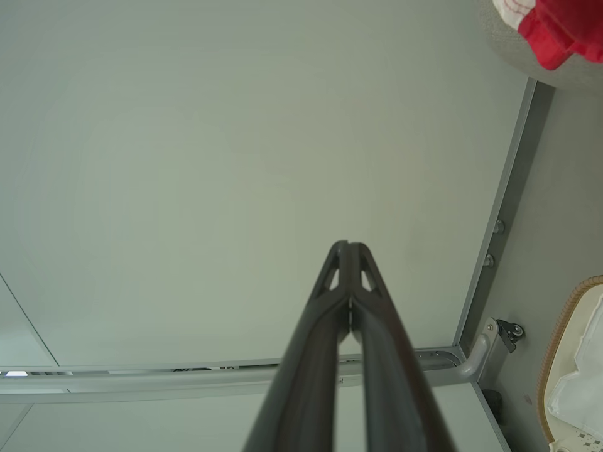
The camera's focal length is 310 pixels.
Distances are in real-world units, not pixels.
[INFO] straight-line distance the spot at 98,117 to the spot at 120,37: 0.146 m
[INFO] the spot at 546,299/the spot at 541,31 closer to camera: The spot at 541,31
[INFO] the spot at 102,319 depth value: 0.832 m
